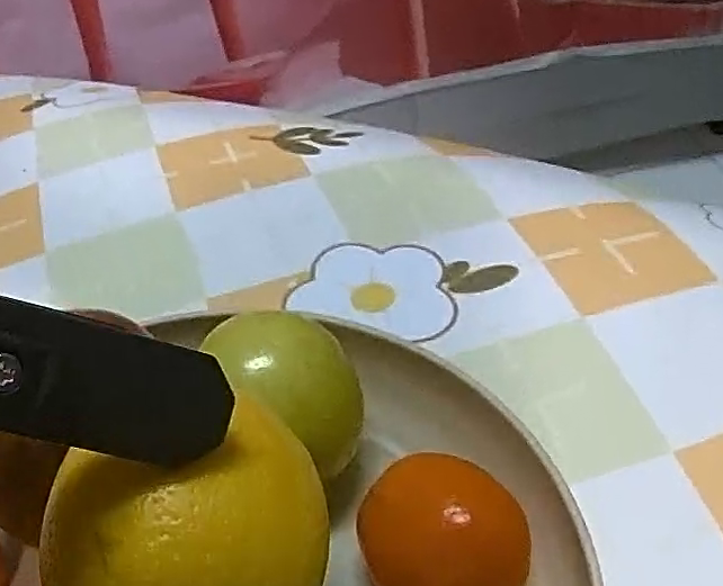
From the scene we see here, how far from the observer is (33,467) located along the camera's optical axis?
0.179 metres

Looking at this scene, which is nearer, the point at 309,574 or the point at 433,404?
the point at 309,574

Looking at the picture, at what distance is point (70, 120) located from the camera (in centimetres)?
39.7

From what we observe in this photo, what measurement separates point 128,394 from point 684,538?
15.5 centimetres

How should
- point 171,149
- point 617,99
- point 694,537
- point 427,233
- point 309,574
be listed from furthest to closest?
point 617,99 > point 171,149 > point 427,233 > point 694,537 > point 309,574

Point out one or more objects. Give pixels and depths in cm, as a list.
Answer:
- cream plate (565,521): 18.0 cm
- large yellow citrus fruit (185,550): 11.3 cm

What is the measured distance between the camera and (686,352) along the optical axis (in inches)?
9.73

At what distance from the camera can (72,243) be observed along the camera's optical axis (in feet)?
1.052

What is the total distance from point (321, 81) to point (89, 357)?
2.632ft

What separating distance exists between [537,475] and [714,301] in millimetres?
111

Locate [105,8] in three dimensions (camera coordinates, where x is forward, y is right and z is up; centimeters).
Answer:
(76.2, -23.4, 28.4)

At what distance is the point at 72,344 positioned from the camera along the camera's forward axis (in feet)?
0.352

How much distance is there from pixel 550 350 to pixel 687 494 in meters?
0.062

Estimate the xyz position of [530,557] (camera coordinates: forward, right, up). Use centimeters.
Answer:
(18.5, 4.1, -5.9)

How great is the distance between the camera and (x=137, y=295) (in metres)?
0.292

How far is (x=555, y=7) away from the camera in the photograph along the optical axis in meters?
0.887

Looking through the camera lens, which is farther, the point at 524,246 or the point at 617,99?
the point at 617,99

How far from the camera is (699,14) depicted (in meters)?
0.927
